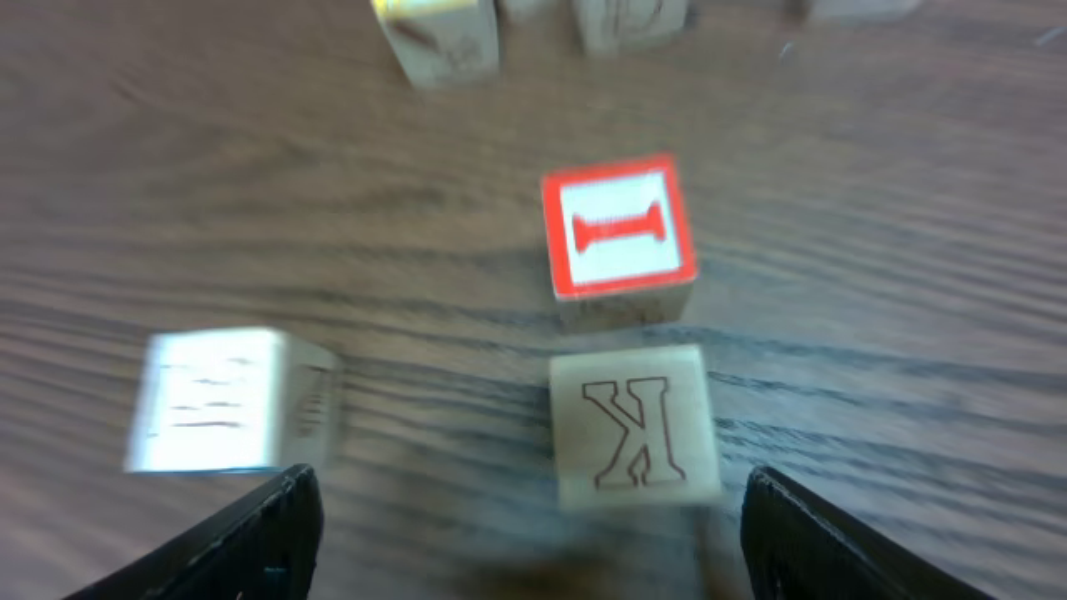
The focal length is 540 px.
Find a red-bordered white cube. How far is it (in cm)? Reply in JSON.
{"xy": [621, 239], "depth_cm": 11.4}
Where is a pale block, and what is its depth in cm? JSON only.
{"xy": [621, 35], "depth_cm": 16.0}
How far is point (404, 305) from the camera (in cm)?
15.0
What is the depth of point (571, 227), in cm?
11.6
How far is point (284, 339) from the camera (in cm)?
12.2
